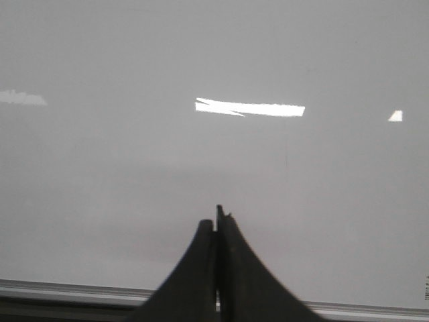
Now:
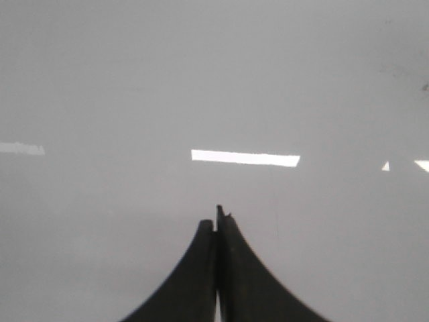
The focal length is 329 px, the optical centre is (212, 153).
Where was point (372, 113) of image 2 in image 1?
[397, 32]
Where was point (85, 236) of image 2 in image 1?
[85, 167]
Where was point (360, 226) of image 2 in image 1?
[376, 157]
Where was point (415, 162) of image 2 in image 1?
out of view
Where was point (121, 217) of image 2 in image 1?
[122, 147]
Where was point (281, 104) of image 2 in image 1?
[296, 22]
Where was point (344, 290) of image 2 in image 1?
[355, 222]
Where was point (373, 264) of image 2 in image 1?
[387, 196]
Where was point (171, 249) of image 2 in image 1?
[175, 180]
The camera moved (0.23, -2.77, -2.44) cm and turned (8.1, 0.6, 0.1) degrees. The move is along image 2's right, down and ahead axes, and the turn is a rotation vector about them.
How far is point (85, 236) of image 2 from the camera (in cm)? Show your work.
Match in image 1: (85, 167)
Lens distortion: small
With the camera's turn undone = (85, 167) rotated by (-8.1, -0.6, -0.1) degrees = (79, 215)
Shift in y = 215 - 236 = -21 px
Pixels from centre = 215 - 153 = 62 px
Depth = (focal length * move down - pixels from centre * move ahead) / shift = (329 * (-2.77) - 62 * (-2.44)) / (-21) = (-911.33 - (-151.28)) / (-21) = -760.05 / (-21) = 36.2 cm
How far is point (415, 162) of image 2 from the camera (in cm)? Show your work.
Match in image 1: out of view, so can't triangulate
Estimated depth ~ 36.7 cm
